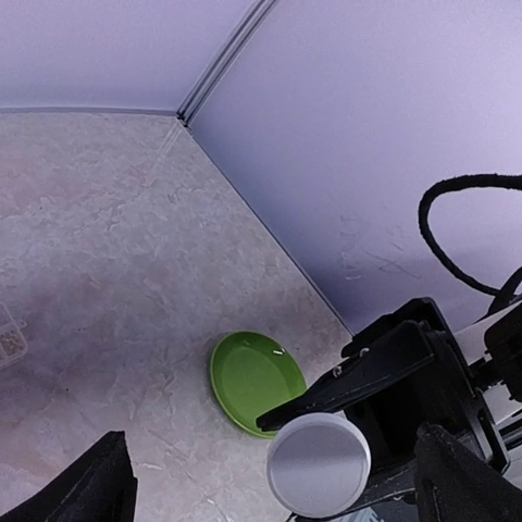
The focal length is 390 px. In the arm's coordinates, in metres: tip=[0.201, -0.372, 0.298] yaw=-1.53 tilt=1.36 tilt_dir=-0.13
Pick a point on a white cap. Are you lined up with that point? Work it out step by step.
White cap: pixel (319, 456)
Spot straight below the gripper: (269, 453)
Offset right in the picture ≈ 0.012 m
Offset up in the picture ≈ 0.000 m
Picture right, in the arm's axes = (cos(yaw), sin(yaw)) = (cos(-1.53), sin(-1.53)) = (0.041, -0.999)
Picture up, in the arm's axes = (-sin(yaw), cos(yaw)) = (0.999, 0.041)
Move = offset right * picture right + offset up * picture up = 0.012 * (0.041, -0.999) + 0.000 * (0.999, 0.041) = (0.000, -0.012) m
Goal = tip + move = (0.201, -0.372) + (0.000, -0.012) = (0.201, -0.384) m
Length of the move = sqrt(0.000^2 + (-0.012)^2) = 0.012 m
Lined up (within 0.02 m)? 0.012 < 0.02, so yes
